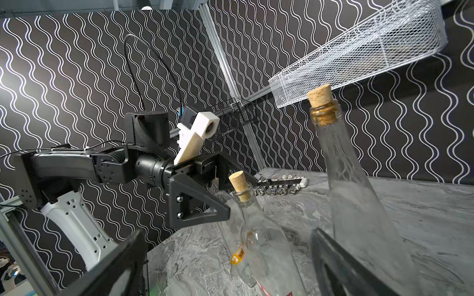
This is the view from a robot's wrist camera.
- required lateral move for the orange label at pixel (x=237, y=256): Right.
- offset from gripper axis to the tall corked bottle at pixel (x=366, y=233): 5.5 inches right, then 2.5 inches down.
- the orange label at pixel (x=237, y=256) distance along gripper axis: 6.2 inches.
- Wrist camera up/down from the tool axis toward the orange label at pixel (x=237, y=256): Down.
